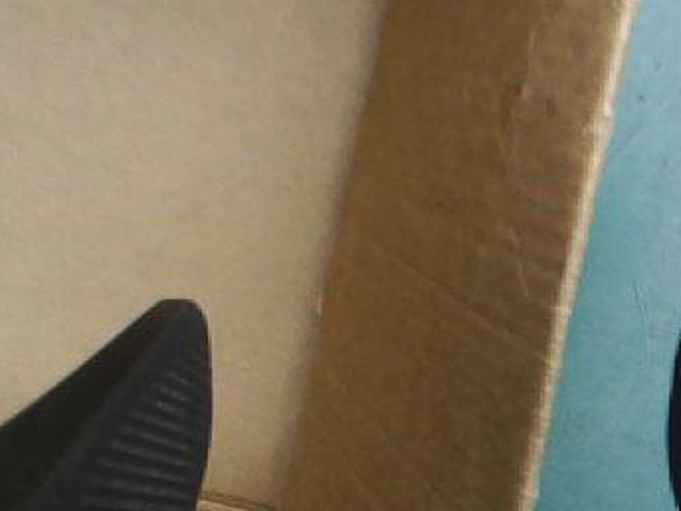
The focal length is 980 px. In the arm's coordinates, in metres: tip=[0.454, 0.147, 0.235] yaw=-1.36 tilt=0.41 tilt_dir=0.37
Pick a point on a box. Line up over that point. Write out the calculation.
Box: at (216, 8)
Going straight down, the gripper lands at: (467, 262)
Offset right in the image ≈ -0.066 m
Offset up in the image ≈ 0.064 m
Image right, in the arm's axes = (cos(yaw), sin(yaw)) = (cos(-1.36), sin(-1.36)) = (0.209, -0.978)
Image up, in the arm's axes = (-sin(yaw), cos(yaw)) = (0.978, 0.209)
Move = offset right · image right + offset up · image up = -0.066 · (0.209, -0.978) + 0.064 · (0.978, 0.209) = (0.049, 0.078) m
New position = tip + move = (0.454, 0.147) + (0.049, 0.078) = (0.503, 0.225) m
Length of the move = √(0.049² + 0.078²) = 0.092 m
Lined up to begin with (within 0.02 m)? 0.092 ≥ 0.02, so no
